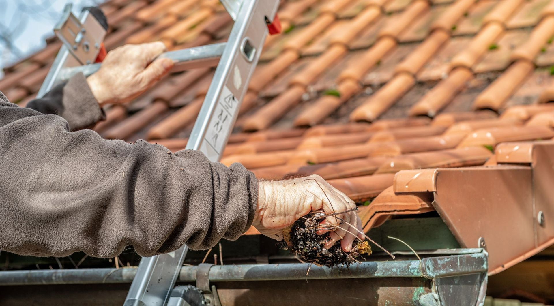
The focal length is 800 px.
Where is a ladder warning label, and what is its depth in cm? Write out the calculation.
Location: (221, 120)
Edges: (214, 149), (230, 90)
Span in the image = sqrt((230 - 214)^2 + (149 - 90)^2) = 61 px
Actual span ≈ 7.5 cm
Distance from the camera = focal length * actual span / span in the image = 800 * 7.5 / 61 = 98.4 cm
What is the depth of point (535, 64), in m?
1.430
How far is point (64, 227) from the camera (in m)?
0.746
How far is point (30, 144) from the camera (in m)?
0.754
